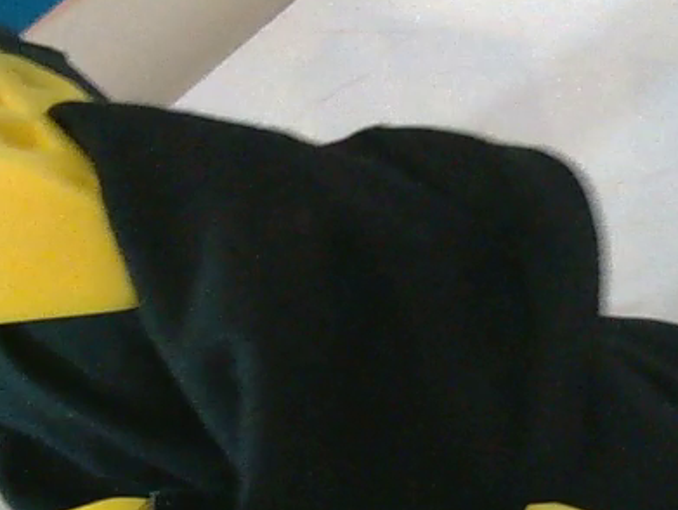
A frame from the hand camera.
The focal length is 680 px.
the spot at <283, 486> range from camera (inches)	3.9
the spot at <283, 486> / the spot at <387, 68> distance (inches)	22.6
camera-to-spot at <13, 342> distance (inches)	5.0
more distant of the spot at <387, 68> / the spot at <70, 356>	spot at <387, 68>
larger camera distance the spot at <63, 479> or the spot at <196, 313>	spot at <63, 479>
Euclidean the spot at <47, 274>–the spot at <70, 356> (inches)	1.0
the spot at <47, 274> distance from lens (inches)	4.2
